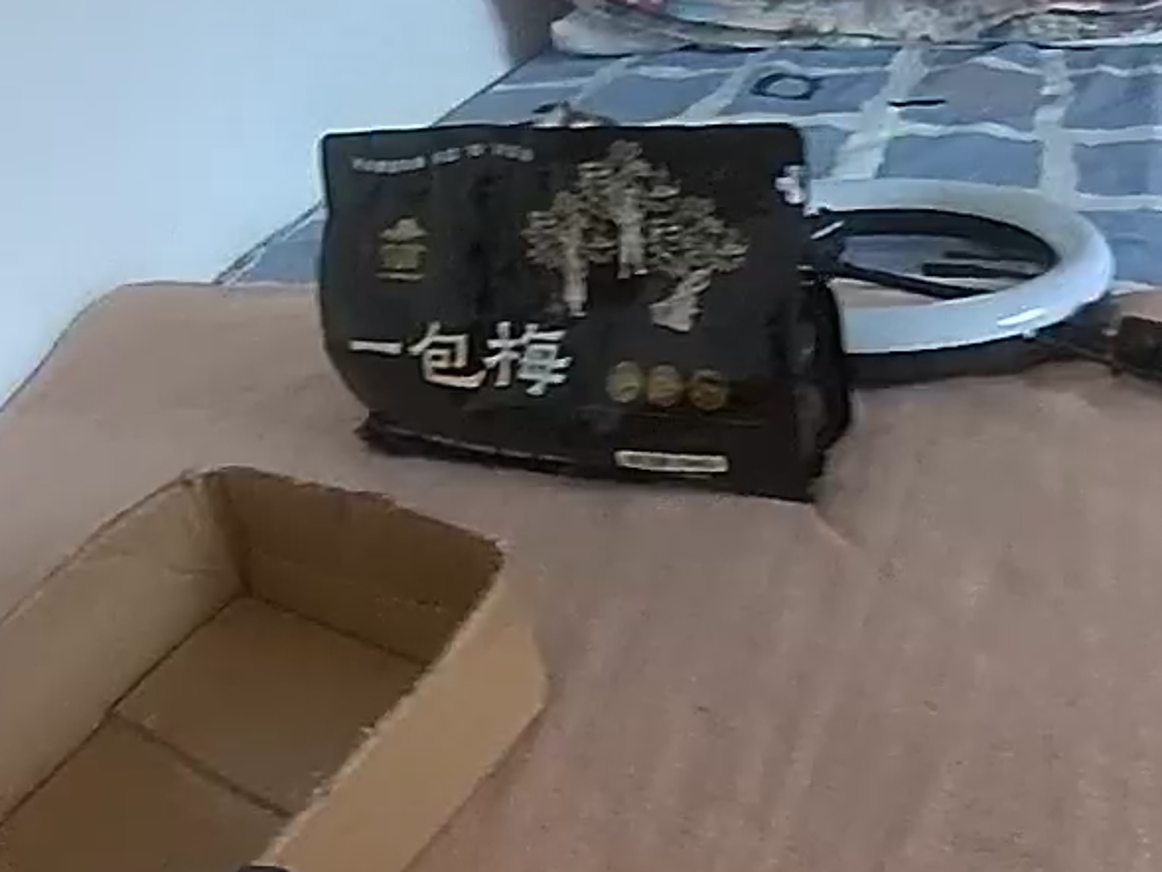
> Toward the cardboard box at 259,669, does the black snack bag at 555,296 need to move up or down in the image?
Down
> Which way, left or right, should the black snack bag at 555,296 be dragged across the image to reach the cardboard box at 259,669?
Left
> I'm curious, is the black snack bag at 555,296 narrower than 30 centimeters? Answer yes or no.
Yes
